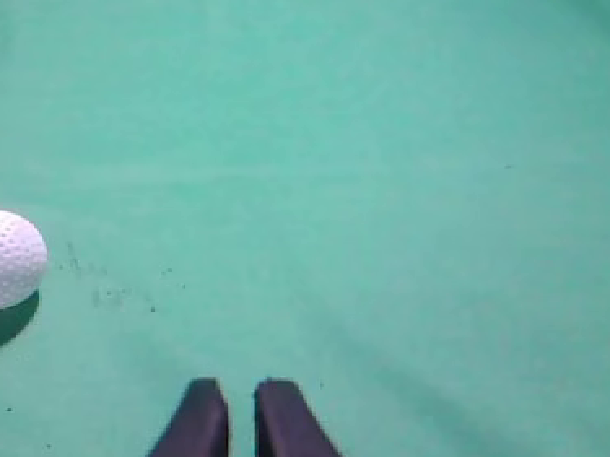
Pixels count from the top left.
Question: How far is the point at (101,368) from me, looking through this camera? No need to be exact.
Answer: 297 millimeters

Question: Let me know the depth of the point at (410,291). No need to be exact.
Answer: 322 millimeters

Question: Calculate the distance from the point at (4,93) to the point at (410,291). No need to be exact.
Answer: 280 millimeters

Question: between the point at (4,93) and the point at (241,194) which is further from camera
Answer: the point at (4,93)

